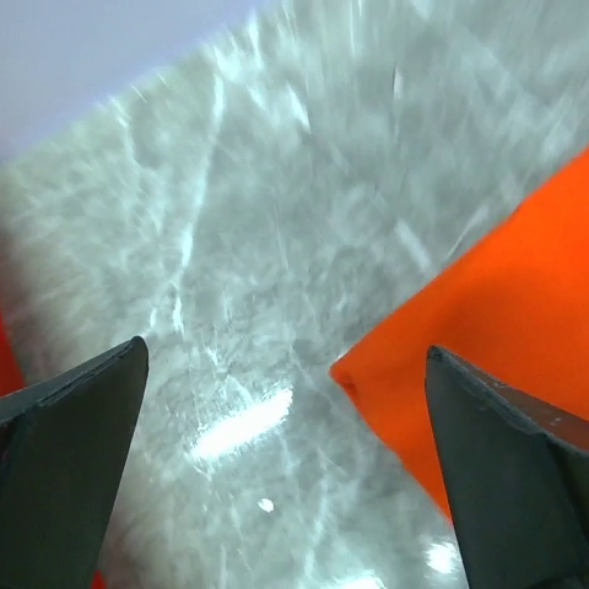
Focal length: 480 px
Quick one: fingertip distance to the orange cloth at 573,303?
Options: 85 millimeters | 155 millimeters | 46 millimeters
155 millimeters

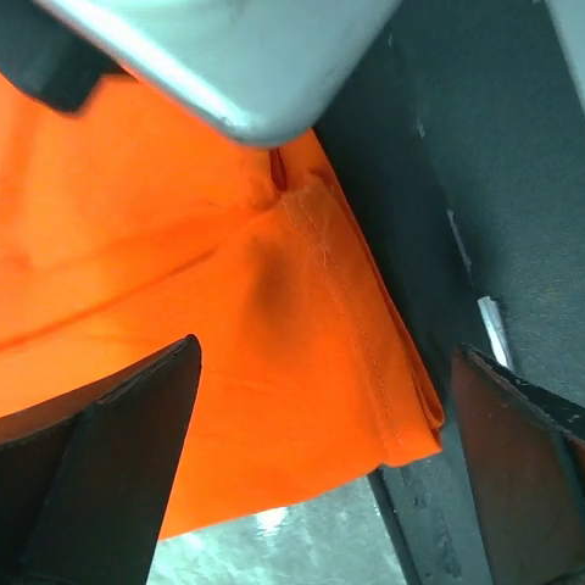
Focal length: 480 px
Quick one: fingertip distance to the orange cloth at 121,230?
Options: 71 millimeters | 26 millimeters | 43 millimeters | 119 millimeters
119 millimeters

